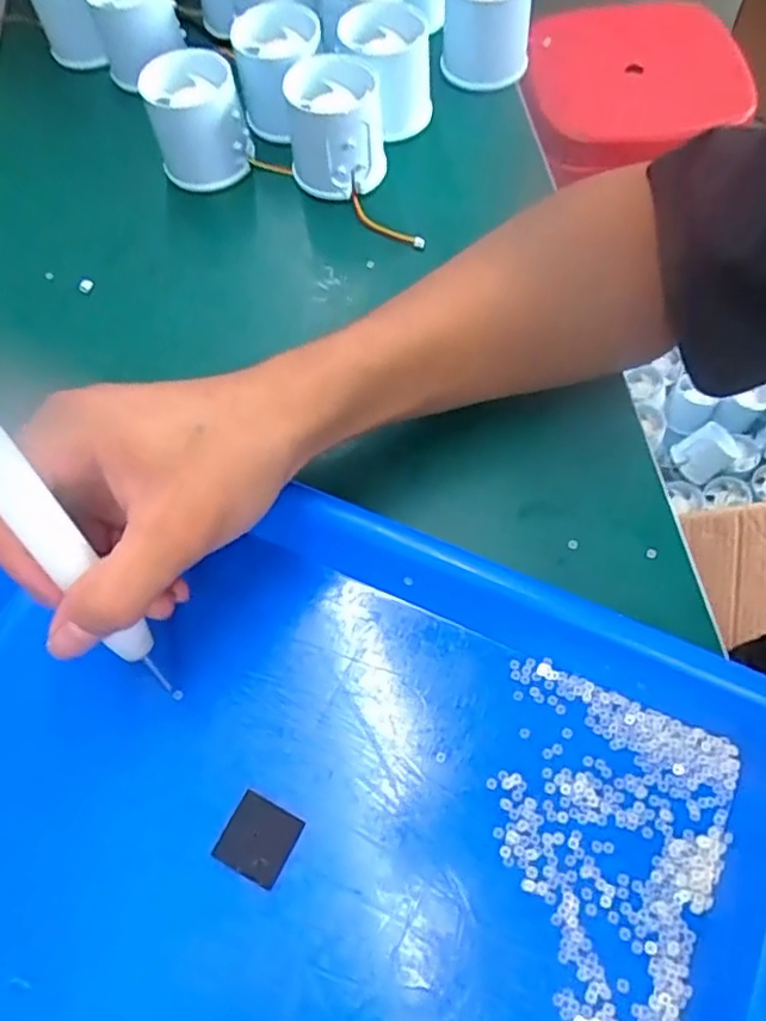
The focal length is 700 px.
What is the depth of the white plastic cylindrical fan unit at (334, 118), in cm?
40.4
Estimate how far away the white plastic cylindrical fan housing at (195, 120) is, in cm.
41.1
